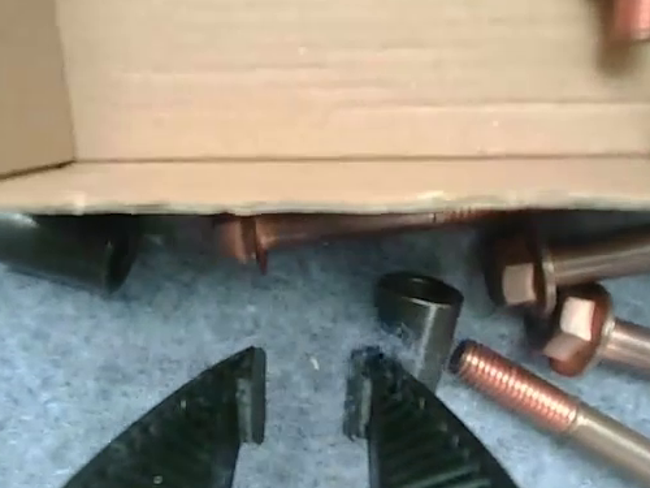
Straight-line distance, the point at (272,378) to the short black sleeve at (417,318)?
About 4.0 centimeters apart.
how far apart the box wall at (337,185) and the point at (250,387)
Close to 4.5 centimeters.
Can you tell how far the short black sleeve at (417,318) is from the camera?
The short black sleeve at (417,318) sits about 12.3 centimeters away.
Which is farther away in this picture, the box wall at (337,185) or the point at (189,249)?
The point at (189,249) is further away.
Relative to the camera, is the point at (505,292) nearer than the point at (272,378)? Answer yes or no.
Yes.
